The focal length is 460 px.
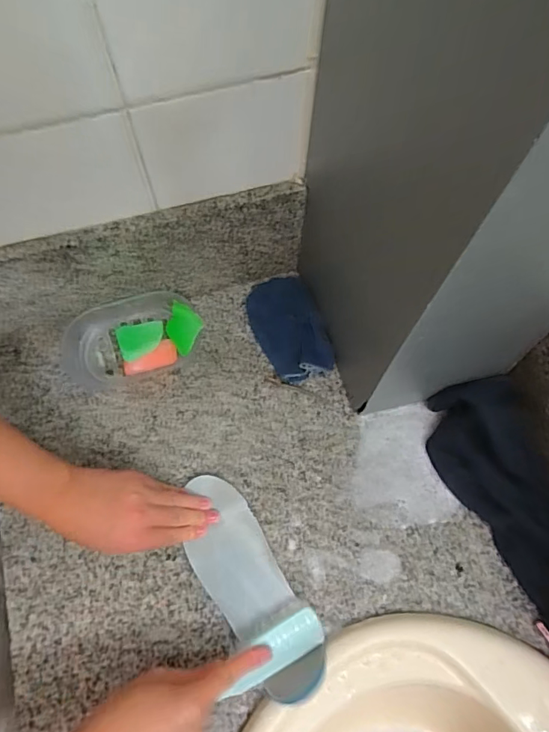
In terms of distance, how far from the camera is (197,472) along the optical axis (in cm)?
51.4

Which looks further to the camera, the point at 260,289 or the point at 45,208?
the point at 260,289

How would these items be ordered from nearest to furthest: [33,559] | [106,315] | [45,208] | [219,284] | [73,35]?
[73,35] → [45,208] → [33,559] → [106,315] → [219,284]

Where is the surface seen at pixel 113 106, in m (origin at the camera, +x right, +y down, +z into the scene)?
(-0.126, -0.203, 0.352)

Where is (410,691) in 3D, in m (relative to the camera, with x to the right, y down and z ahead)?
(0.147, 0.350, 0.495)

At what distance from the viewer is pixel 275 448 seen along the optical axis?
0.528m

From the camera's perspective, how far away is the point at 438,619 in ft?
1.505

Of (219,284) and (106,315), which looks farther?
(219,284)

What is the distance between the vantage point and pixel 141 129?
15.38 inches

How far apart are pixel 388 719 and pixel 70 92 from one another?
2.208 ft

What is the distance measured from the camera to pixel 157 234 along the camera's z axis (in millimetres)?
474

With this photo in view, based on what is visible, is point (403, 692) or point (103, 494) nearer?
point (103, 494)

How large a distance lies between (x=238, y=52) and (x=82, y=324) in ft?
1.090

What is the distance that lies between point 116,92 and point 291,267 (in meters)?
0.316

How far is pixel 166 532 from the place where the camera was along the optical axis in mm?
455

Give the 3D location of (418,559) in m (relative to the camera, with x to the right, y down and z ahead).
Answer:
(0.153, 0.206, 0.488)

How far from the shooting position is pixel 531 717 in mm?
420

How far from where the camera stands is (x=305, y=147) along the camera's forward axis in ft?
1.517

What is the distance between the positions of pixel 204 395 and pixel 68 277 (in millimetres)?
201

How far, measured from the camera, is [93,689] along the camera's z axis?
16.99 inches

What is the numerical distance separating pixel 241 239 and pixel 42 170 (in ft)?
0.705

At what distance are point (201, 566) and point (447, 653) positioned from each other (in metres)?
0.254

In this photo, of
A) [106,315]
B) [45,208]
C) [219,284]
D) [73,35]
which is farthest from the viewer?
[219,284]
